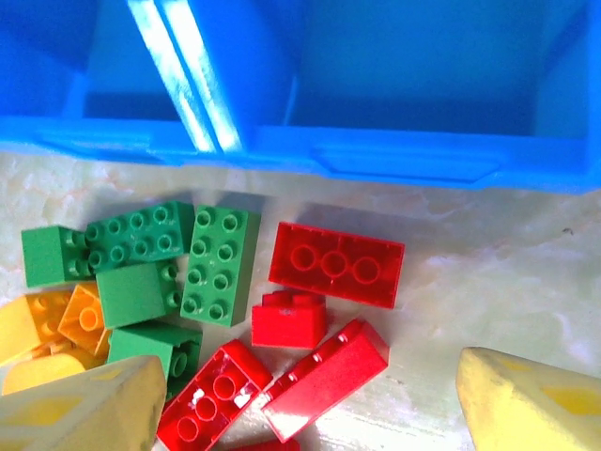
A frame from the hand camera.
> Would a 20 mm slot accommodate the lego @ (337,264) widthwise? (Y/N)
N
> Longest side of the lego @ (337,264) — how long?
64 mm
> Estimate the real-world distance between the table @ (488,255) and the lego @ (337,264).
77 mm
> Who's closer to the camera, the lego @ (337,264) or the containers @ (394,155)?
The containers
